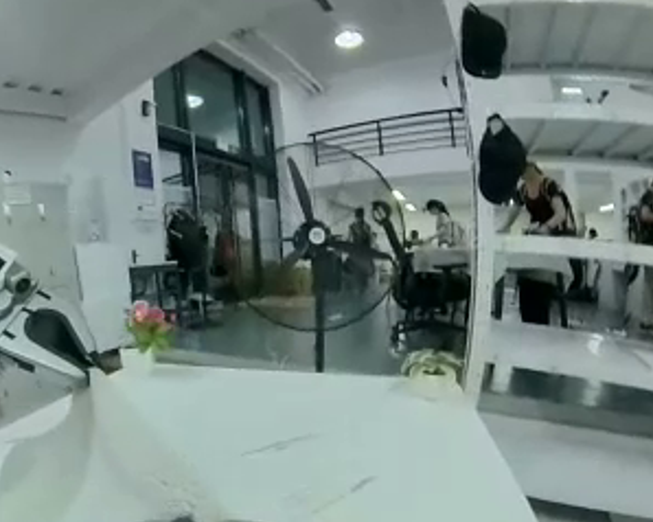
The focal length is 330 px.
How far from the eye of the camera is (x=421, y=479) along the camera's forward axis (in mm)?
306

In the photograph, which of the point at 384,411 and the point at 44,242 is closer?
the point at 384,411

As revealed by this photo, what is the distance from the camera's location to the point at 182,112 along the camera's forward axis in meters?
4.743

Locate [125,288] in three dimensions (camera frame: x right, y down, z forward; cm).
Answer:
(-186.6, 18.1, 276.3)

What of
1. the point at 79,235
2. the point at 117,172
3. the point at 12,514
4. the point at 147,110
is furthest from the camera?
the point at 147,110

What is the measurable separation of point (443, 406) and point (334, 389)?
17.8 centimetres

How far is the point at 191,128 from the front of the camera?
4871mm

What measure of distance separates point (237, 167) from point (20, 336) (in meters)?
5.972

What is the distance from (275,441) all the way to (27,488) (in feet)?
0.988

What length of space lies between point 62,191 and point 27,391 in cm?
173.8

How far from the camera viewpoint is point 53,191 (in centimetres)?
219.7

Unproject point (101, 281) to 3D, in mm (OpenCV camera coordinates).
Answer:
(-1975, 92, 2533)

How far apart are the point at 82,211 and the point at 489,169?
10.096 ft

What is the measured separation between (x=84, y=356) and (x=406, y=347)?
2486 mm

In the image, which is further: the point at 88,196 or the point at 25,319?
the point at 88,196

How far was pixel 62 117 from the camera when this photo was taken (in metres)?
2.641

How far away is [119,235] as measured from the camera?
3.167 meters

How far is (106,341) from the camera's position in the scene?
8.110 feet

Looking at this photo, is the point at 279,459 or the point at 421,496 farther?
the point at 279,459

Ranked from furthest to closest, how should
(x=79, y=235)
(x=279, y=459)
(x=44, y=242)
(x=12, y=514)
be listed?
(x=79, y=235), (x=44, y=242), (x=279, y=459), (x=12, y=514)

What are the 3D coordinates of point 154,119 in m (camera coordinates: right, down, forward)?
(-2.008, -1.912, 3.861)

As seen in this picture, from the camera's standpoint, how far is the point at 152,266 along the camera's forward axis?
3225 millimetres

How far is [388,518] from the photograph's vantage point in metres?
0.243
